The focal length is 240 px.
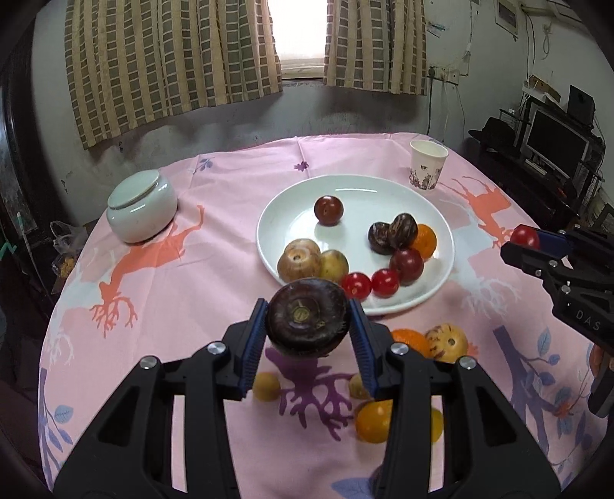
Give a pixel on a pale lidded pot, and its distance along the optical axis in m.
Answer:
[141,205], 0.298 m

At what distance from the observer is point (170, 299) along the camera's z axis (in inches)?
9.81

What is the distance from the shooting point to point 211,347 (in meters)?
0.076

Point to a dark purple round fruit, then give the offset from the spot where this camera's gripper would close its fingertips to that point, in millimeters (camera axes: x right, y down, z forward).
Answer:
(308, 321), offset (1, 0, -28)

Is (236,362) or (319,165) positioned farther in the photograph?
(319,165)

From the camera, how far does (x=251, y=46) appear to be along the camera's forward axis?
57.6 cm

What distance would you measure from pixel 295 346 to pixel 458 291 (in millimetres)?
243

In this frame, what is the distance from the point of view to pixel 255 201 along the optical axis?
38.0cm

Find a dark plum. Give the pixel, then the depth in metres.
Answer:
(328, 209), 0.312 metres

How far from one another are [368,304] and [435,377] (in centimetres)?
17.4

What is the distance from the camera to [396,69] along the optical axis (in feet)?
2.143

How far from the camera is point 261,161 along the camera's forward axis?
48.3 centimetres

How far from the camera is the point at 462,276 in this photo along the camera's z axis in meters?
0.259

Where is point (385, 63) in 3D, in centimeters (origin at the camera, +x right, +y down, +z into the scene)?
(29.1, -66.4, 64.6)

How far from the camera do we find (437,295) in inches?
9.64

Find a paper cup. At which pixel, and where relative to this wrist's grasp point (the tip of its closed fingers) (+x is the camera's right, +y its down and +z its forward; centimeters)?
[428, 164], offset (20.5, -16.7, 21.4)

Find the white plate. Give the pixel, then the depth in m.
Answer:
(384, 192), 0.364 m

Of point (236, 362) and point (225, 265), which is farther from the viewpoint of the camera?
point (225, 265)

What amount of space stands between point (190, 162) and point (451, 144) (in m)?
1.305

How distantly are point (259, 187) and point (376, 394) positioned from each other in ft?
1.277

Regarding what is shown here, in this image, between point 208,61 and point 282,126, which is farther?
point 282,126

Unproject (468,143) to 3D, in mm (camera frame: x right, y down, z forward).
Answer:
(970, -597, 1078)
